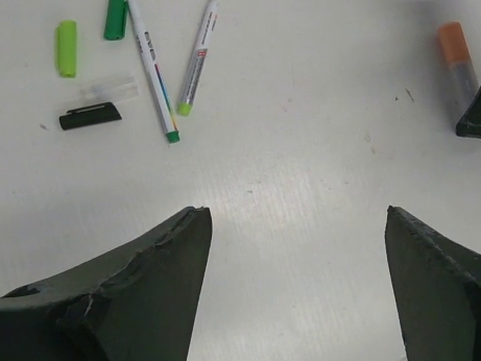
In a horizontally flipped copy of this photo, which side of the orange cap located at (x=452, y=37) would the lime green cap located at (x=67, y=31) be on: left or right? Right.
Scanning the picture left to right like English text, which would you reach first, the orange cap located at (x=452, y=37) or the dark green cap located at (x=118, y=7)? The dark green cap.
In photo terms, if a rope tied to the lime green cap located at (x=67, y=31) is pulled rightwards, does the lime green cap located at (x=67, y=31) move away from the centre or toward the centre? Toward the centre.
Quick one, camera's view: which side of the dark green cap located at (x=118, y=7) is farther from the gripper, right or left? Left.
